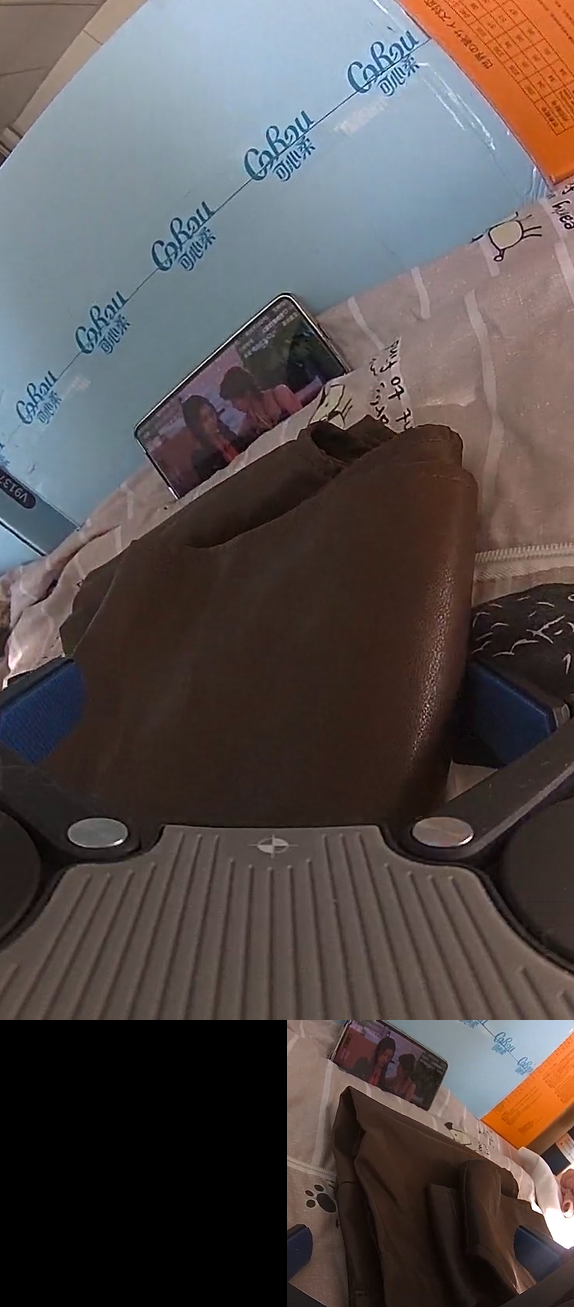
Between the phone located at (390, 1058) and the orange box located at (549, 1098), the greater distance from the camera belongs to the orange box.
Between pixel (336, 1191) and pixel (559, 1281), the greater distance from the camera belongs to pixel (336, 1191).
Between pixel (554, 1035) and pixel (320, 1265), the greater distance from the camera belongs to pixel (554, 1035).
Between pixel (411, 1064) and pixel (318, 1201), the greater distance from the camera belongs to pixel (411, 1064).
The scene depth at pixel (329, 1285) is twelve centimetres.
